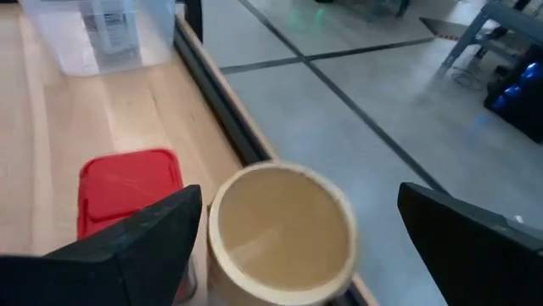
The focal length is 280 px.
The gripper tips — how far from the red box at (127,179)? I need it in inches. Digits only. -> 3.4
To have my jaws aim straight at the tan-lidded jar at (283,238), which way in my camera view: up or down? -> down
